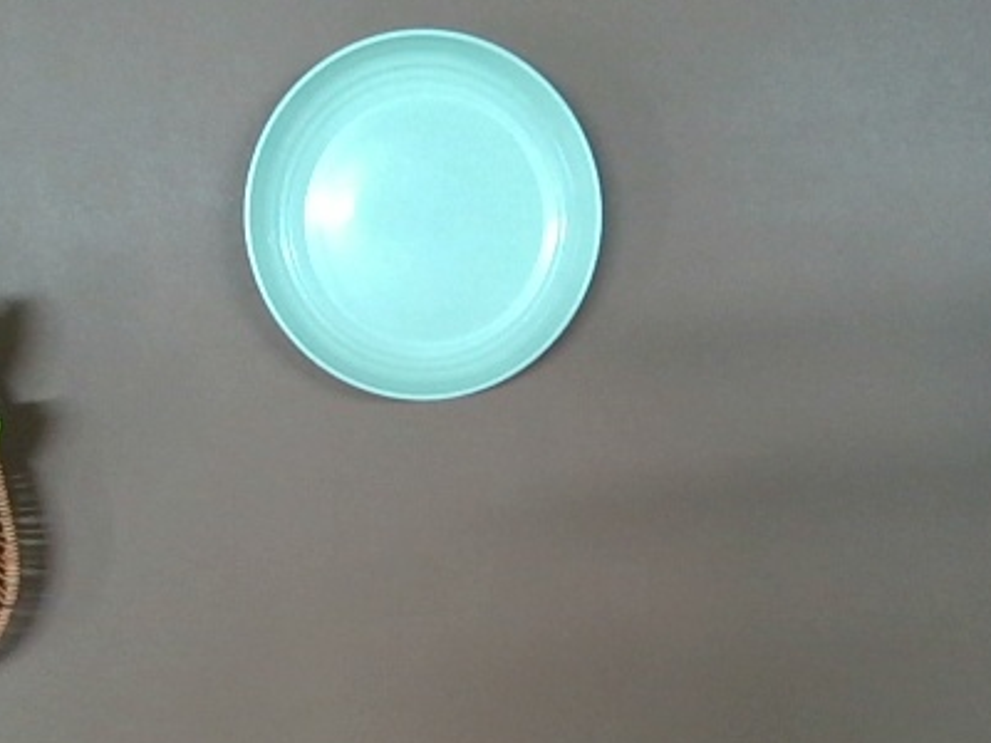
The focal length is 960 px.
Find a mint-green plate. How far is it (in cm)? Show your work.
Position in the image: (424, 206)
Edge pixels: (423, 30), (423, 399)
Size in pixels = 399 - 30 = 369 px
Real size: about 19.9 cm
Depth = focal length * real size / size in pixels = 960 * 19.9 / 369 = 51.8 cm
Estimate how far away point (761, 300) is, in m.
0.574
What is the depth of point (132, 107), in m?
0.537
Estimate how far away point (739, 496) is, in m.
0.604
